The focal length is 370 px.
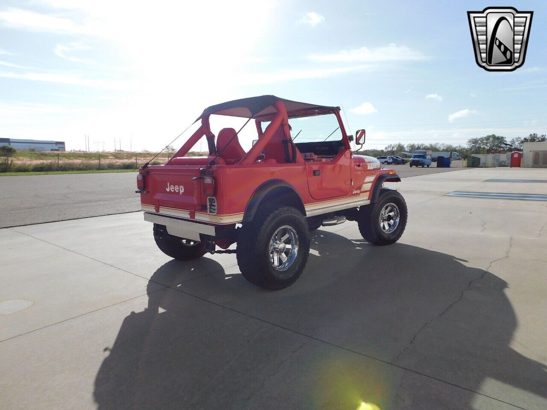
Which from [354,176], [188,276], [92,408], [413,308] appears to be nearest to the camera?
[92,408]

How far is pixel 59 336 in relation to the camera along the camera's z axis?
124 inches

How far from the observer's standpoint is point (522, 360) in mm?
2699

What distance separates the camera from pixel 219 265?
5098 mm

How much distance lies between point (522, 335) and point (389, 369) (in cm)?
131

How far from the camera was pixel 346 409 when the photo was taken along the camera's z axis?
2230mm

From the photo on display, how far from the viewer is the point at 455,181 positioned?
19.3m

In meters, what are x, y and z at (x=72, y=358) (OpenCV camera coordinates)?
(-1.52, 1.16, 2.80)

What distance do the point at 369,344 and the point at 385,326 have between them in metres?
0.38

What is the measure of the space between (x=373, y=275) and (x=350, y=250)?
1268mm

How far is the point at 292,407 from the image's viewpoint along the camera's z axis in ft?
7.36

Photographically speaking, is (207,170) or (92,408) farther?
(207,170)

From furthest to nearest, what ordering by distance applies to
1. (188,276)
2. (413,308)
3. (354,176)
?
(354,176) > (188,276) > (413,308)

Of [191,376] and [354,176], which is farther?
[354,176]

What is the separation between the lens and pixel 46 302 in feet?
12.6

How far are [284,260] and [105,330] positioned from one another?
6.45ft

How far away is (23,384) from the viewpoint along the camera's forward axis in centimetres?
249

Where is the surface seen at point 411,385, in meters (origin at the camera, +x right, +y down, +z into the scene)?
(0.90, 1.18, 2.43)

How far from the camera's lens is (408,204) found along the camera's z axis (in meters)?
10.9

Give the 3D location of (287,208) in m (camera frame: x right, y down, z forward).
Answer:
(0.16, 0.04, 4.20)

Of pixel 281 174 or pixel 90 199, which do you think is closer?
pixel 281 174

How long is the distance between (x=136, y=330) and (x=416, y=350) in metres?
2.32

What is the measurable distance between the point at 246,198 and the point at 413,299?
79.2 inches
